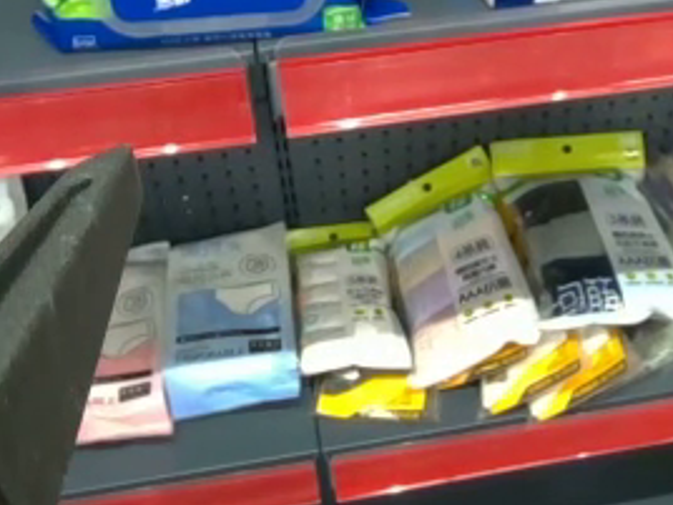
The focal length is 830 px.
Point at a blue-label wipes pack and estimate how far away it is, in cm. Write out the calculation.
Location: (232, 330)
Opposite edges: (171, 326), (292, 316)
Size in the image = √((292 − 171)² + (326 − 316)²) = 121 px
True size ≈ 11.1 cm
Depth = focal length × true size / size in the image = 830 × 11.1 / 121 = 76.1 cm
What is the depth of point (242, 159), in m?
0.82
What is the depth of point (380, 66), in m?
0.43
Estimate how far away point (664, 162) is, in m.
0.89
